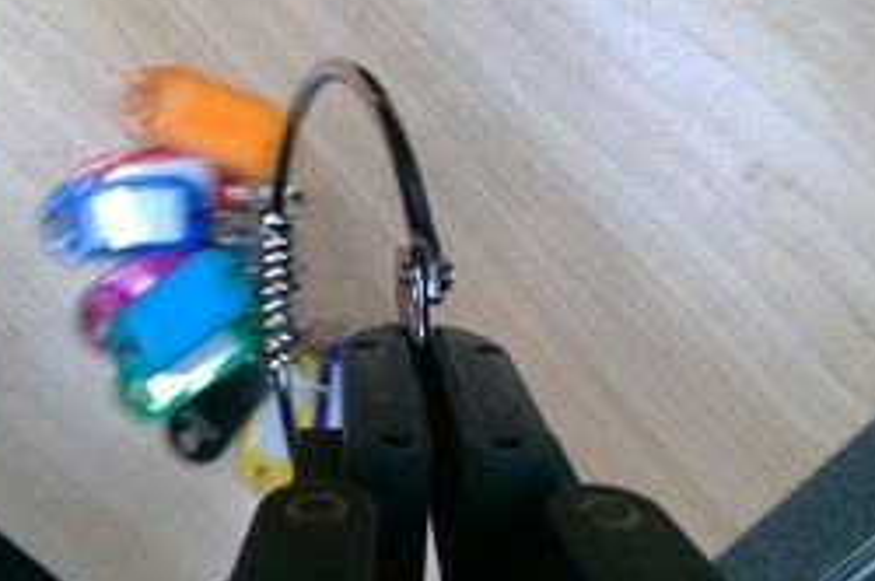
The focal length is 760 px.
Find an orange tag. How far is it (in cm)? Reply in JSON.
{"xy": [190, 110], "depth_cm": 21.0}
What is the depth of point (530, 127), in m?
0.22
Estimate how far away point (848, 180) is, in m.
0.22
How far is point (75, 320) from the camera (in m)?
0.23
